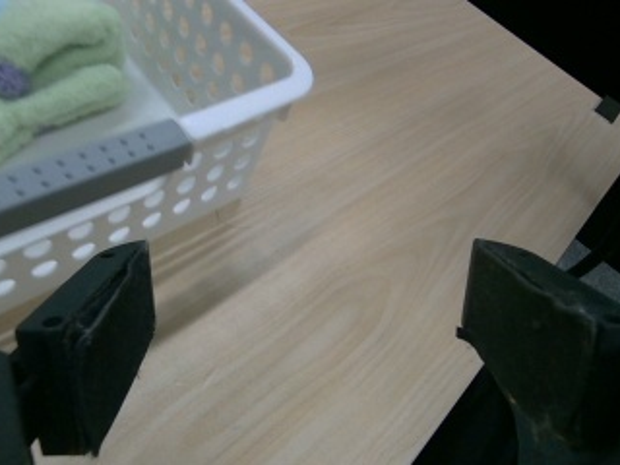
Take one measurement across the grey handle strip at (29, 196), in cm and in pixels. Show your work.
Real span ≈ 1.4 cm
Edge pixels: (20, 168), (38, 221)
Span in the image = sqrt((38 - 20)^2 + (221 - 168)^2) = 56 px
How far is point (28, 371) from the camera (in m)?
0.064
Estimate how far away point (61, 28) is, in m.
0.184
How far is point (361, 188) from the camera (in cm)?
25.7
